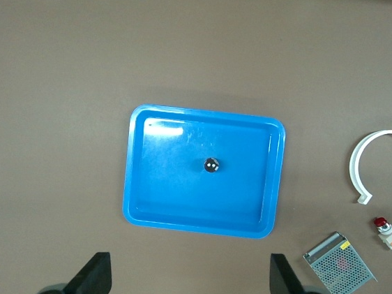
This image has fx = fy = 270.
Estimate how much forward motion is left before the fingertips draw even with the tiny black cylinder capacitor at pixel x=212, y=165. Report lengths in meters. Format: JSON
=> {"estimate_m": 0.396}
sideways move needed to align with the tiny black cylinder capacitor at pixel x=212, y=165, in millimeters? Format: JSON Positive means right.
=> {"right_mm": 20}
